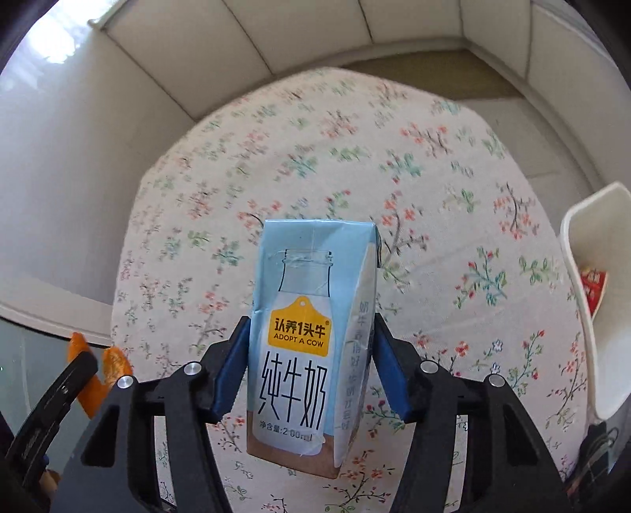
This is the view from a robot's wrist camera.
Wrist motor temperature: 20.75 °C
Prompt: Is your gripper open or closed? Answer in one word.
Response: Open

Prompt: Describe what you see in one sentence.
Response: A blue and white carton with a yellow label sits between two black gripper fingers above a white cloth with a floral pattern, with a white bin at the right edge.

Prompt: Range to the milk carton seen at [304, 336], in m?
Response: 0.093 meters.

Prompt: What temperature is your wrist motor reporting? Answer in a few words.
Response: 20.75 °C

Prompt: Is it more than 0.64 meters from the camera to point [154, 295]? (yes/no)
Response: No.

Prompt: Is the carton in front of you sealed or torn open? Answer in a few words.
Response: It looks sealed.

